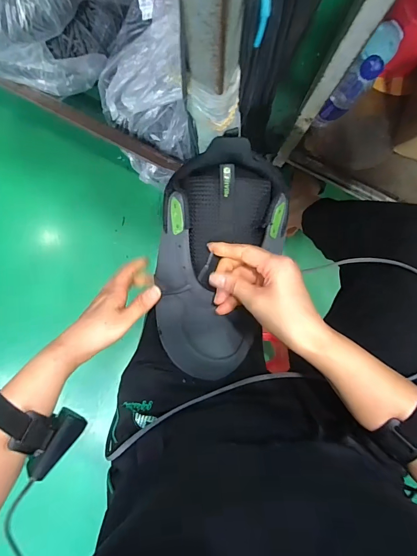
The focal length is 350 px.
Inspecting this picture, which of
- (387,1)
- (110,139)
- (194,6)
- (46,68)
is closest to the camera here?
(194,6)

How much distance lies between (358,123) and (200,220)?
1.863 ft

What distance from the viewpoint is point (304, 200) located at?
0.797 meters

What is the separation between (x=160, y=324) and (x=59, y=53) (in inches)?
26.97

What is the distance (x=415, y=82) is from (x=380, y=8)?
559 millimetres

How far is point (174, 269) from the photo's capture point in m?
0.402

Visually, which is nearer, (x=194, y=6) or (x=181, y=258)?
(x=194, y=6)

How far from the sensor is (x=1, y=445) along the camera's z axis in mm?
316

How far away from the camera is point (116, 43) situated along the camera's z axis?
783 mm

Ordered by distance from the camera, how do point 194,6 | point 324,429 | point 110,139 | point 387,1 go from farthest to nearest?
point 110,139, point 324,429, point 387,1, point 194,6

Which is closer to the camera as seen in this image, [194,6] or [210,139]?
[194,6]

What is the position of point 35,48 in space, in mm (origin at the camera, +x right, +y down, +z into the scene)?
(-357, -473, 715)

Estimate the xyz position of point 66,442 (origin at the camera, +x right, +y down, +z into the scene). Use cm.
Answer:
(-15.4, 17.8, 37.6)

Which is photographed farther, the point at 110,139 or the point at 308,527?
the point at 110,139

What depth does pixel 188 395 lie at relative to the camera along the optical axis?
41.3cm

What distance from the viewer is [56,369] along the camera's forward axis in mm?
355

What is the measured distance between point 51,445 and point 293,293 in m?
0.295

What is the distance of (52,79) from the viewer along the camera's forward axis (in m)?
0.755

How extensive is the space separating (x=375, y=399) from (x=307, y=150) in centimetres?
60.5

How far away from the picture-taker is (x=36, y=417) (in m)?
0.333

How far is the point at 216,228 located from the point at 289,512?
0.877 feet

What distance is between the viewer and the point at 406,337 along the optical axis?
41.6 cm

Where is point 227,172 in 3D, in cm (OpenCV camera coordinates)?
(2.0, -11.1, 36.4)
